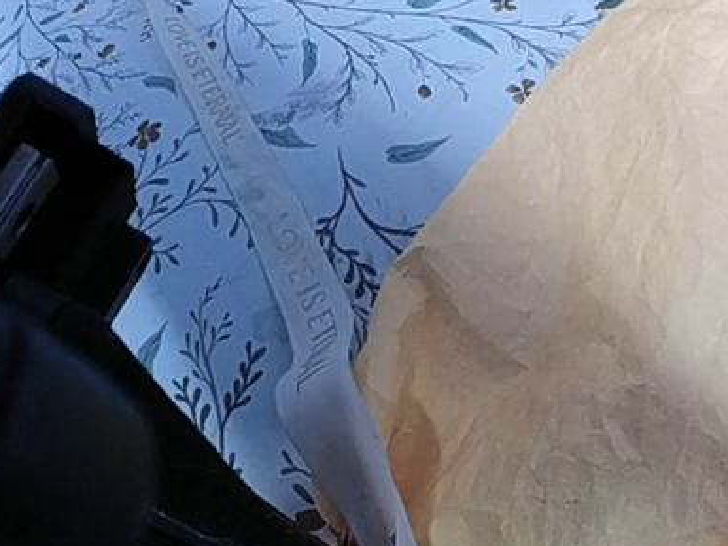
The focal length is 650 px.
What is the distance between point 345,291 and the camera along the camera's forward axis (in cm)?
22.3

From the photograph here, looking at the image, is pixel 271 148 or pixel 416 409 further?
pixel 271 148

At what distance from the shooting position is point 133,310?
0.246m

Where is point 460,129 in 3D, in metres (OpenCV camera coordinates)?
(0.038, -0.057, 0.251)

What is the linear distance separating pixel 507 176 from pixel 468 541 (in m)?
0.083

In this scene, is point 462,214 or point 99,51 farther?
point 99,51

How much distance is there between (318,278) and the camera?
228 millimetres

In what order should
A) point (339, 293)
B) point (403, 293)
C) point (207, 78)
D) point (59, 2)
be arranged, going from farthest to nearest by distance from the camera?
point (59, 2) → point (207, 78) → point (339, 293) → point (403, 293)

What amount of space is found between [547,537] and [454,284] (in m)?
0.061

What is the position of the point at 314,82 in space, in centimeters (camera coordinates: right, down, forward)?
(-2.2, -8.8, 28.7)

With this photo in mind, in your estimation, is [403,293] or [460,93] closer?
[403,293]

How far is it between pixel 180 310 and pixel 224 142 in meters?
0.084

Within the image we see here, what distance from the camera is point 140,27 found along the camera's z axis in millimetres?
356

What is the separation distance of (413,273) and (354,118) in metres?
0.138

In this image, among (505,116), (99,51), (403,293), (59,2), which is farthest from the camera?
(59,2)

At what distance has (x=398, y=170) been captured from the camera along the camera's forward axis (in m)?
0.248

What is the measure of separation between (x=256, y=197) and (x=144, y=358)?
3.09 inches

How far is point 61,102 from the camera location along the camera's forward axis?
90mm

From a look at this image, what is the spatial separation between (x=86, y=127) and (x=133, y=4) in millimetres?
336

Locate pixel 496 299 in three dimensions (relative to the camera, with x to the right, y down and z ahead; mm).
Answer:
(27, 5, 131)

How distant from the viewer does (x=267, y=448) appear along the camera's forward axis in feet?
0.666

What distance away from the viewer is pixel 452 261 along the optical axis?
0.470 ft

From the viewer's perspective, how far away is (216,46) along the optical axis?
0.323 metres
